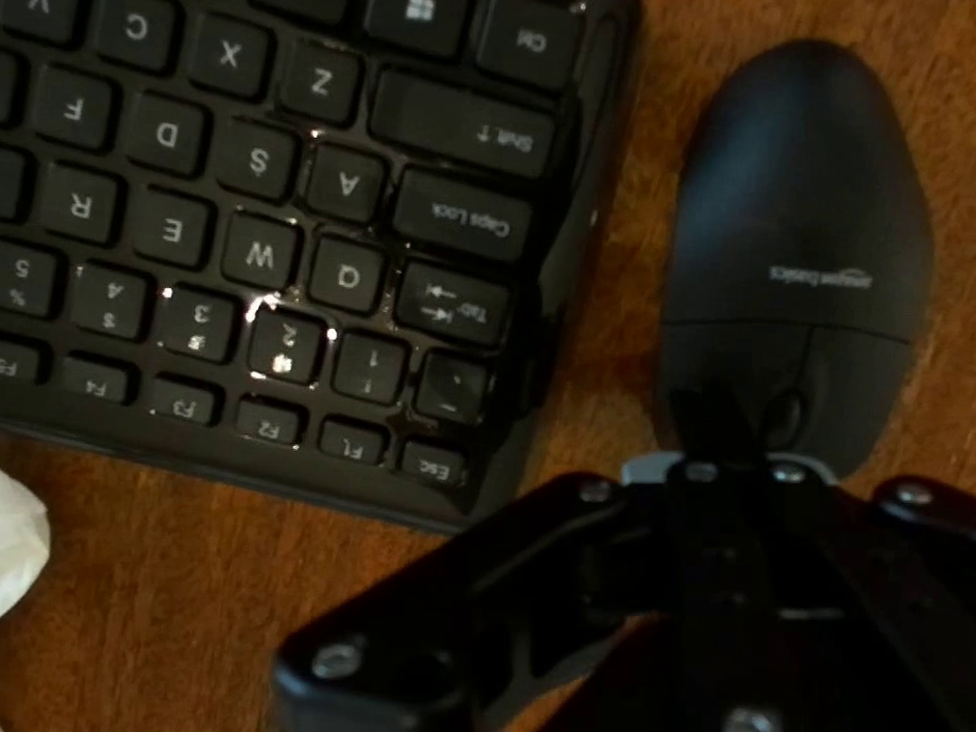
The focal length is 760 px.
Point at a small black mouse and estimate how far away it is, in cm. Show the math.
Pixel: (802, 193)
Opposite edges: (673, 233), (931, 276)
Size in the image = √((931 - 673)² + (276 - 233)²) = 262 px
True size ≈ 5.7 cm
Distance = focal length × true size / size in the image = 760 × 5.7 / 262 = 16.5 cm
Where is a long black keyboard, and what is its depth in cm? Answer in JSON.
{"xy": [345, 177], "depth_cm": 16.2}
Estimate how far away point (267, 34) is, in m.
0.16
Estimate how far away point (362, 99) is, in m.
0.16
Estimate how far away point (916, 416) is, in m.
0.20
